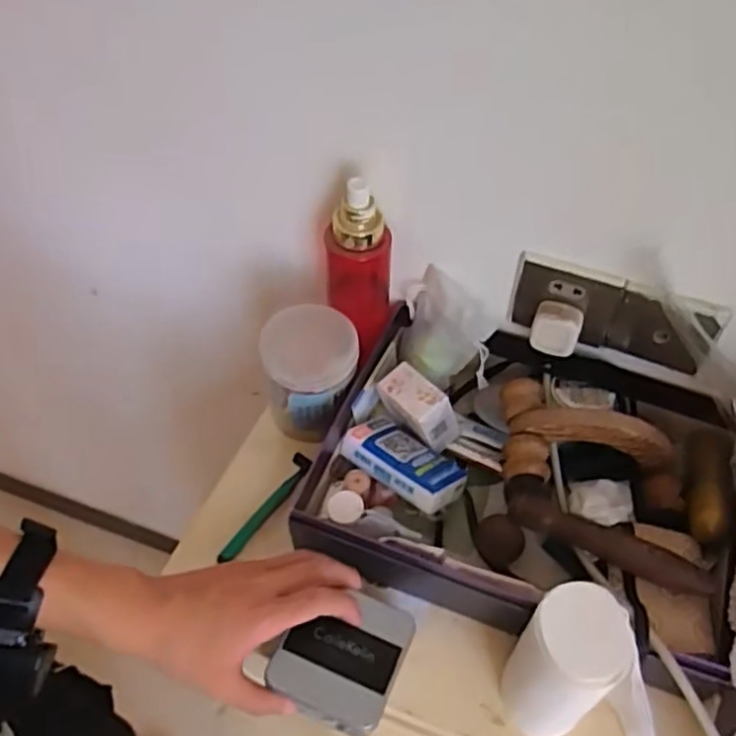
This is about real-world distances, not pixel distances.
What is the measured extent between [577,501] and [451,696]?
0.187 m

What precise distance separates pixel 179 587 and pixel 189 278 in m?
0.756

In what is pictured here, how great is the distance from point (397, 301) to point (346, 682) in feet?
1.132

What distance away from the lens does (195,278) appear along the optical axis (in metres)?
1.163

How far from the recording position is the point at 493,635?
1.828ft

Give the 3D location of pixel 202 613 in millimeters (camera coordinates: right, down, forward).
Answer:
(-109, 165, 483)

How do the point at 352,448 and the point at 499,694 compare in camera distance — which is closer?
the point at 499,694

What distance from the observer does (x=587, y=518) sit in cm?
56.4

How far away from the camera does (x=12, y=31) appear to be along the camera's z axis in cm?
96.0

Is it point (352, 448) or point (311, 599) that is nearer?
point (311, 599)

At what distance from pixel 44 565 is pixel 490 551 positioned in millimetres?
322

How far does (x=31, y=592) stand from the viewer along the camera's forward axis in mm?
451

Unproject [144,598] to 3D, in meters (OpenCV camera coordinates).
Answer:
(-0.146, 0.153, 0.482)

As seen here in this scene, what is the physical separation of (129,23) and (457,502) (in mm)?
676

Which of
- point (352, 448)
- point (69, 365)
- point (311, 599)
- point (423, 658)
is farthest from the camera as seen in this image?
point (69, 365)

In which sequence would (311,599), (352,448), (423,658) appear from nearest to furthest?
(311,599) < (423,658) < (352,448)

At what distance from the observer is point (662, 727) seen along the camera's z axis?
1.728 feet

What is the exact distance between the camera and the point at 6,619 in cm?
45.0

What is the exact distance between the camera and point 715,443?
2.130 ft

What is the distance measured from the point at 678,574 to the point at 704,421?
7.48 inches

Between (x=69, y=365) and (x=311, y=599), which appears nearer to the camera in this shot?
(x=311, y=599)

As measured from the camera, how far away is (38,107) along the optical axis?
103.5 centimetres

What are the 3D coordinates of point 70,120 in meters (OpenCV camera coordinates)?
(-0.415, -0.348, 1.045)
